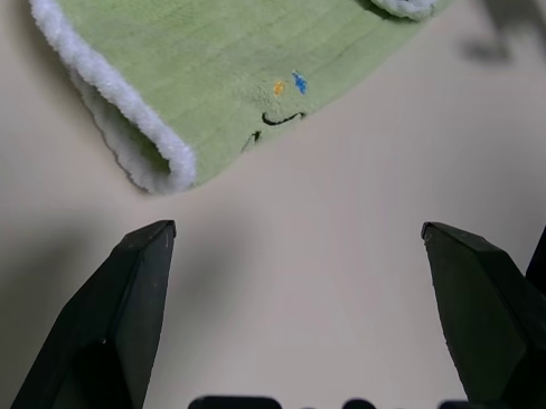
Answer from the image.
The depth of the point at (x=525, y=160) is 383 mm.
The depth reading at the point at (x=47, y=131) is 166 mm.
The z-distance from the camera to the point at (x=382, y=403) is 229 mm.
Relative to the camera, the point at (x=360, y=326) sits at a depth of 233 mm.
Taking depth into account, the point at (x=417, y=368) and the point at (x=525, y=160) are 231 mm apart.
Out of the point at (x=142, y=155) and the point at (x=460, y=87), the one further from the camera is the point at (x=460, y=87).
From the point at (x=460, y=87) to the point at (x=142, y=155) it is 278 mm.
